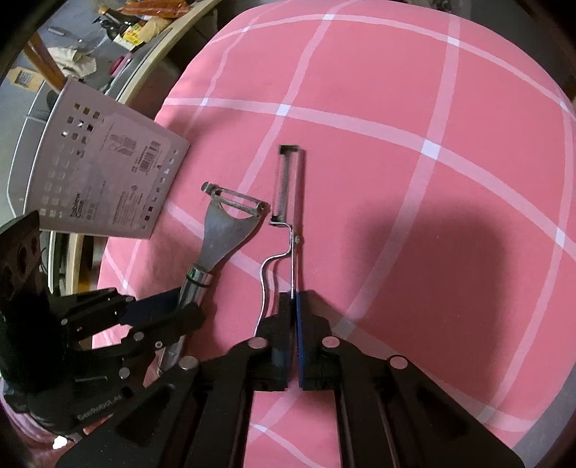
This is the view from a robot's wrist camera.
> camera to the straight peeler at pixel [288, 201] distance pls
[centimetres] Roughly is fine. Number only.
13
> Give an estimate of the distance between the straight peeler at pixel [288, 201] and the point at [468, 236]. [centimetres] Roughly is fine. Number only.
10
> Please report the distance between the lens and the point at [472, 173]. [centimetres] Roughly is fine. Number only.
8
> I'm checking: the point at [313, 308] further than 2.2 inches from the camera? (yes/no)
yes
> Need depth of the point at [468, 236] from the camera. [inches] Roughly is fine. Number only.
3
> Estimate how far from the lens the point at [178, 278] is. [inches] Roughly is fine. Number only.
6
